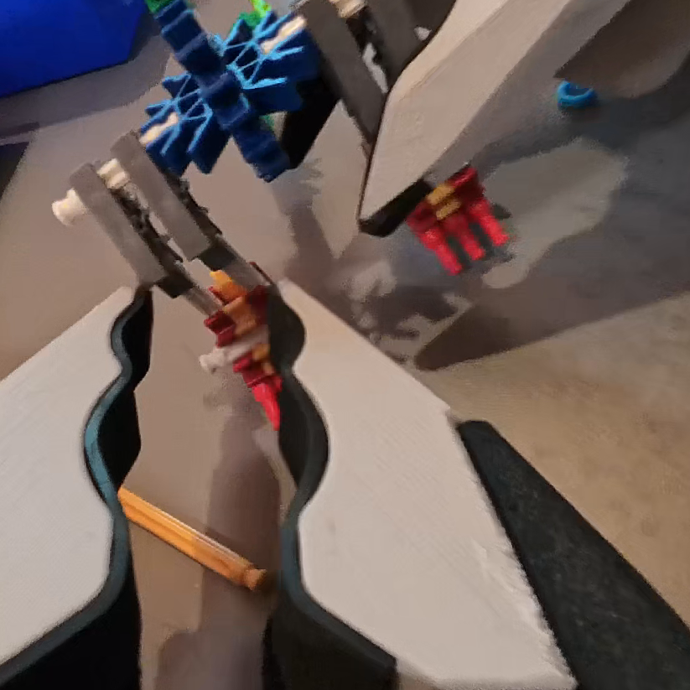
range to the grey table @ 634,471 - 0.154 metres
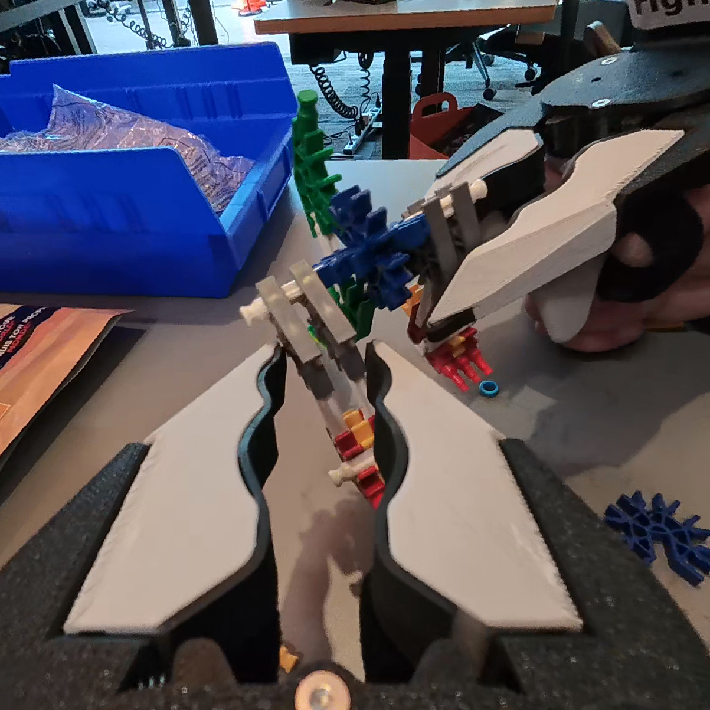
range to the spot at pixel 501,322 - 0.292 metres
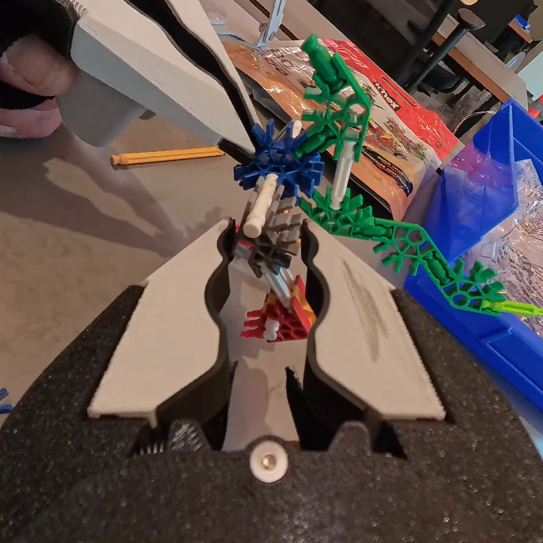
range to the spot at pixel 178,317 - 0.084 metres
